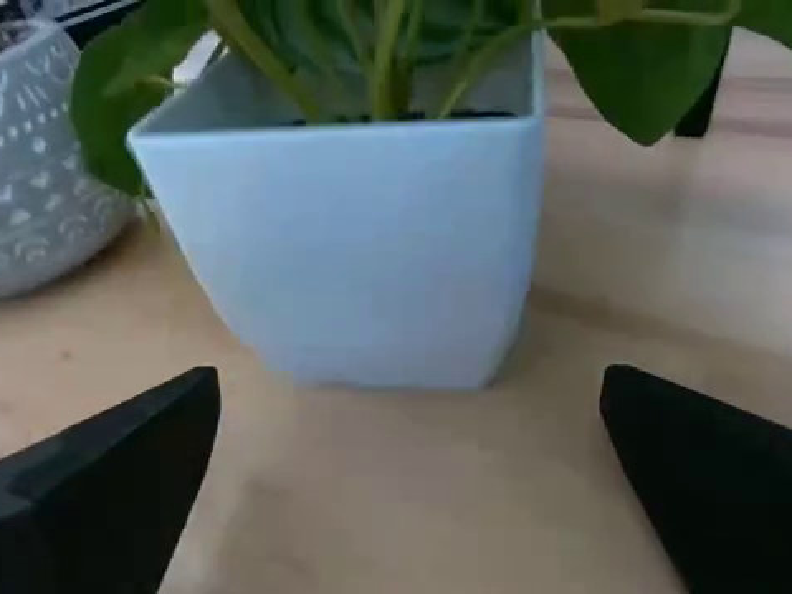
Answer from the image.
> Is the white pot at 346,232 leftwards compared to the claw? (yes/no)
yes
> What's the end-effector-frame vertical offset between the gripper's line and the white pot at 346,232? Use cm. Round it.
up 3 cm
